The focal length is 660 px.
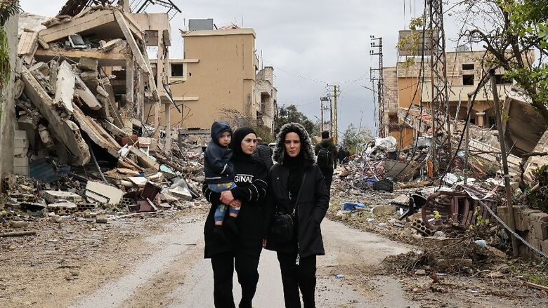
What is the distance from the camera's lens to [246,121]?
5499 centimetres

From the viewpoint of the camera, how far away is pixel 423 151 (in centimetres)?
2857

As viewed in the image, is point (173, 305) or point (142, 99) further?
point (142, 99)

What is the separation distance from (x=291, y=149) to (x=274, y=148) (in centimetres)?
21

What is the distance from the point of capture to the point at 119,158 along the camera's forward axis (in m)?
20.9

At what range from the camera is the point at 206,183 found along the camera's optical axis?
18.1 ft

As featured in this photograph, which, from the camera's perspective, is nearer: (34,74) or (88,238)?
(88,238)

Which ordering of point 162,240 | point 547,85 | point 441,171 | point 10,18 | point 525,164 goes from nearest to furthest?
1. point 547,85
2. point 162,240
3. point 10,18
4. point 525,164
5. point 441,171

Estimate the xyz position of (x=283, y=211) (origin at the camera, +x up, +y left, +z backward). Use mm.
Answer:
(-476, -78, -5449)

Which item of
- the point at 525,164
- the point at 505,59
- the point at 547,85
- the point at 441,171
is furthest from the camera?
the point at 441,171

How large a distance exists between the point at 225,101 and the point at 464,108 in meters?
23.1

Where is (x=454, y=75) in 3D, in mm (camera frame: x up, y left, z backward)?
(6417, -14754, -53603)

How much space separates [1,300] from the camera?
6.79 m

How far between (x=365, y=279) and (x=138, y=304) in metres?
2.86

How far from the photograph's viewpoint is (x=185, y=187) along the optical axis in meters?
22.1

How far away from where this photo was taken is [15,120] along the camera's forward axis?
17.2m

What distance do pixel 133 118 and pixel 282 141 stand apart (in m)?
24.3

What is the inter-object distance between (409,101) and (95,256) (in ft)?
147

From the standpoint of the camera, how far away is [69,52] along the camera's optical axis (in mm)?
25392

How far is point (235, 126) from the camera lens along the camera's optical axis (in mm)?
56966

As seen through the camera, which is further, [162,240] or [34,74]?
[34,74]

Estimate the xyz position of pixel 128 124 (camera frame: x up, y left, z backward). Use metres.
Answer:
(1.21, 6.00, -27.11)

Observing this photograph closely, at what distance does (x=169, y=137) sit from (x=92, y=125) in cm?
1255
